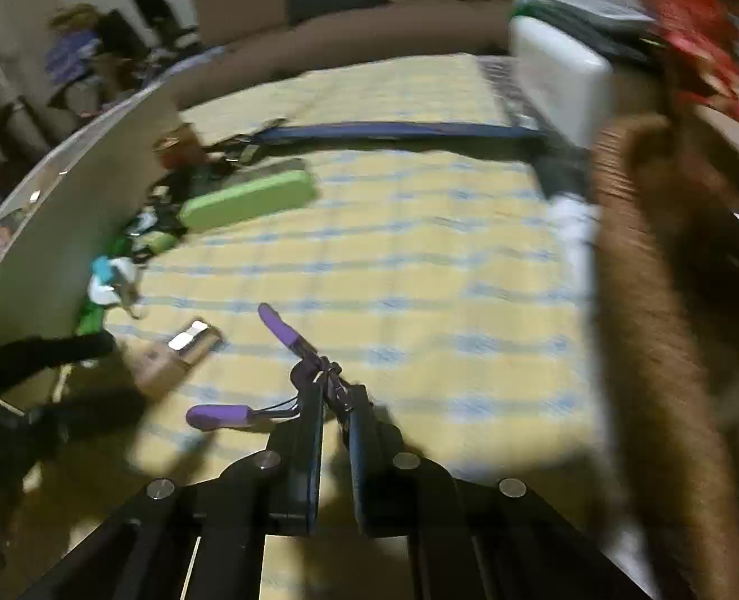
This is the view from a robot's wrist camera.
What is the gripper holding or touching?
A dark tool with purple handles
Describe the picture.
A black gripper reaches a purple-handled tool on a yellow cloth with blue checks, with a green block and assorted small items to the left.
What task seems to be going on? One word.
Grasping
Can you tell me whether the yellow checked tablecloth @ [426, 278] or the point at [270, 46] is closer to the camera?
Going with the yellow checked tablecloth @ [426, 278].
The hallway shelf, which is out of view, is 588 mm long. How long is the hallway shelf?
588 mm
